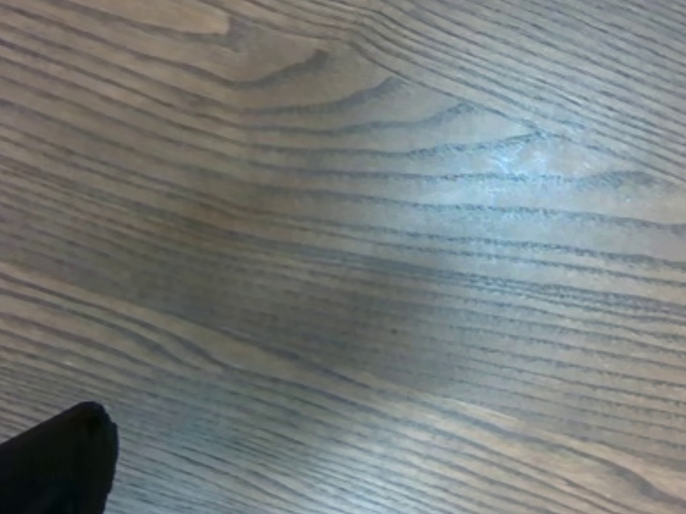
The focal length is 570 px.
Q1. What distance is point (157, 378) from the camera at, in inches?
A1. Approximately 9.8 inches.

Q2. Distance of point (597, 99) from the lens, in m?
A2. Approximately 0.231 meters.

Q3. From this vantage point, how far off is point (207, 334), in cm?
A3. Approximately 24.7 centimeters.

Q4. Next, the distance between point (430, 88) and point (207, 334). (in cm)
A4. Approximately 13.8 centimeters.

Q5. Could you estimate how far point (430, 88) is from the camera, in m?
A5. Approximately 0.233 meters.

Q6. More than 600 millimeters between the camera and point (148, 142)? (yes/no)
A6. No.

